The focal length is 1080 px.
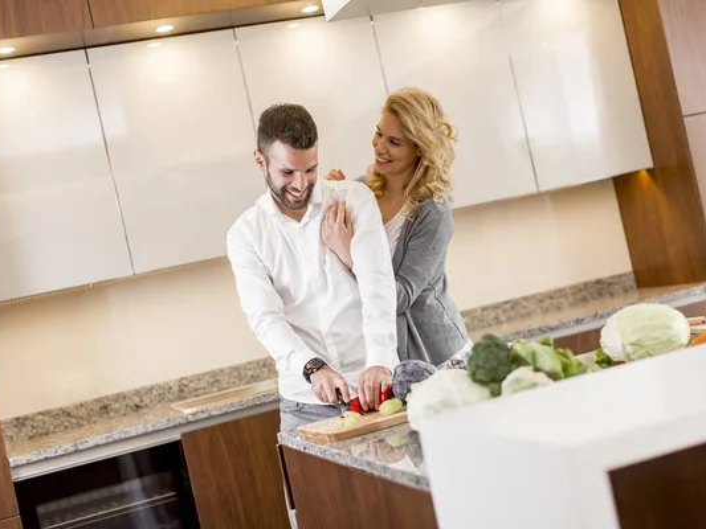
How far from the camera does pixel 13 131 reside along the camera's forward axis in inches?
143

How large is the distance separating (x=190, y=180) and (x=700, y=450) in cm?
255

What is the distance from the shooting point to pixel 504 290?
4.56 m

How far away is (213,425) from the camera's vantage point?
3496mm

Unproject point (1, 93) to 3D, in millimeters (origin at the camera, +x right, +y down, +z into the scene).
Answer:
(-1187, -580, 3644)

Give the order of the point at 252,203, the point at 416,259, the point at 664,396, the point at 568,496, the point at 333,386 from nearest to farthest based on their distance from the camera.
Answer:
the point at 568,496 < the point at 664,396 < the point at 333,386 < the point at 416,259 < the point at 252,203

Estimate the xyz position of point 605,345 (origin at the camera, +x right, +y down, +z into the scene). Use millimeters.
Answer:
(478, 154, 2047)

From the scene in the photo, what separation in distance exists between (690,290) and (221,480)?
193cm

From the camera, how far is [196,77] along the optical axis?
3.86 m

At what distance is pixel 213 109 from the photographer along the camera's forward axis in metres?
3.87

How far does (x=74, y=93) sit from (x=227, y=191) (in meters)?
0.62

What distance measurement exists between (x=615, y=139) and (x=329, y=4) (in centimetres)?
212

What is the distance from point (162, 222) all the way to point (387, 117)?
1.10 meters

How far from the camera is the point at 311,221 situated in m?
2.80

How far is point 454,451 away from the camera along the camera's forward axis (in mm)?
1440

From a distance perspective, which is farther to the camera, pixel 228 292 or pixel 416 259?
pixel 228 292

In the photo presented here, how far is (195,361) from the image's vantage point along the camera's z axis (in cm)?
414

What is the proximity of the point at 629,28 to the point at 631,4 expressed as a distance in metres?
0.10

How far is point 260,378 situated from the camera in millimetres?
4184

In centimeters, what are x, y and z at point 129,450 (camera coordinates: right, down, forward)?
(-71, 59, 344)

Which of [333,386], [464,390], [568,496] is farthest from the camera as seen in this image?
[333,386]

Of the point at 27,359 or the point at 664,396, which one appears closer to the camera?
the point at 664,396

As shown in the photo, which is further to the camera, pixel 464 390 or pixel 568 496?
pixel 464 390
